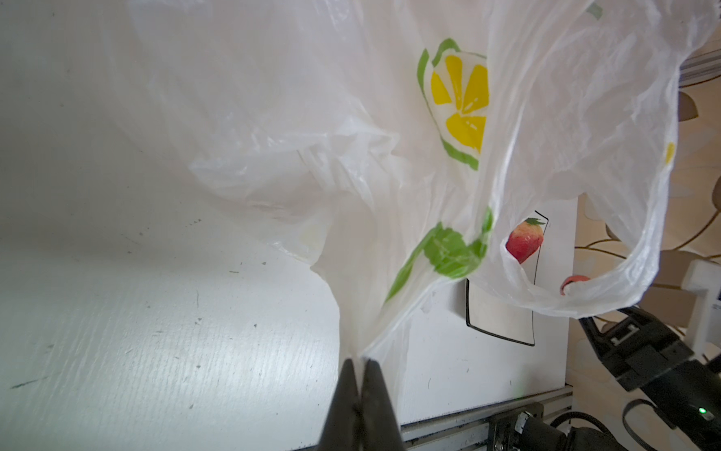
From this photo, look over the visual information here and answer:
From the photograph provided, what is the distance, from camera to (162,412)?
173 millimetres

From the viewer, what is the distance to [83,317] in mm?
152

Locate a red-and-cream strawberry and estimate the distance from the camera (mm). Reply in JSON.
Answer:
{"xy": [524, 240], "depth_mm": 457}

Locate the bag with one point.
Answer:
[396, 231]

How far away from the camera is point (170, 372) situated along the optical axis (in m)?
0.176

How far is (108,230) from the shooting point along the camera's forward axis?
0.157m

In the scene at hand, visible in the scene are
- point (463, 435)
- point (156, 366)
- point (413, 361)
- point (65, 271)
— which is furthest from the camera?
point (463, 435)

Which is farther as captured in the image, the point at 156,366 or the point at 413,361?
the point at 413,361

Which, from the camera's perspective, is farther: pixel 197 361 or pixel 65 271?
pixel 197 361

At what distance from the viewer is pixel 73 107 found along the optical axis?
149 mm

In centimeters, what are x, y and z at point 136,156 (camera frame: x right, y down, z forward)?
(-13.5, -3.9, 16.5)

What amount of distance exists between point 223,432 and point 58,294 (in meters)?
0.130

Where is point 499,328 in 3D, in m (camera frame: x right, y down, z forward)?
(0.222, 0.153, 0.430)

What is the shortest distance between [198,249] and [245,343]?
0.073 meters

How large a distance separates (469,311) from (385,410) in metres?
0.340

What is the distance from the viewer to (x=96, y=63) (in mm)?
153

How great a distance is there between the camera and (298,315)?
229mm

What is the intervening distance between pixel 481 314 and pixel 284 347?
0.296 meters

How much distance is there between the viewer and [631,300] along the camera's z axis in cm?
15.7
